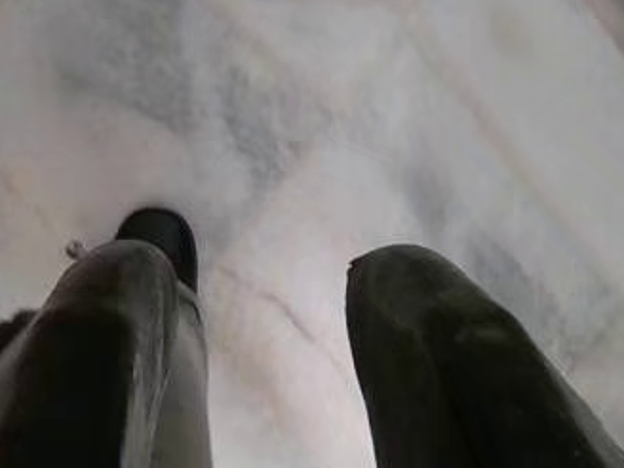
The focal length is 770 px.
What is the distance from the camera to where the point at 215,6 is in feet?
1.976

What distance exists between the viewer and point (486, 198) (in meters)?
0.652

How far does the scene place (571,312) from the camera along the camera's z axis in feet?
2.208

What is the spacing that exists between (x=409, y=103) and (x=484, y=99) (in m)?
0.062

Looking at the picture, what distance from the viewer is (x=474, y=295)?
0.083 m

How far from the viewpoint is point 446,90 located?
0.638m

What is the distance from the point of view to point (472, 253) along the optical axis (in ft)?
2.145

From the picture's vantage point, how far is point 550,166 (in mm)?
658

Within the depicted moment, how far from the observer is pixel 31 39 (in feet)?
1.915

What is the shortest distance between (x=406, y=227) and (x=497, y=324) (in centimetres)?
57.0

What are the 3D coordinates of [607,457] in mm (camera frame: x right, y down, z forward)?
(24, 18, 65)

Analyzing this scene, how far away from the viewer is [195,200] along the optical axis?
612 mm

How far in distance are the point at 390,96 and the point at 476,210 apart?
118 mm

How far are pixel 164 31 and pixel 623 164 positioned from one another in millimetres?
393

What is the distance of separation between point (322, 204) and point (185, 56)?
0.535 feet

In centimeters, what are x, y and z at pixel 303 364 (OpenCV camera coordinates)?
(-0.9, 10.8, 63.7)

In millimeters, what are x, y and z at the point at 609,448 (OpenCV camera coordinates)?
(24, 17, 66)

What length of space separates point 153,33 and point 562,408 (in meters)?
0.577
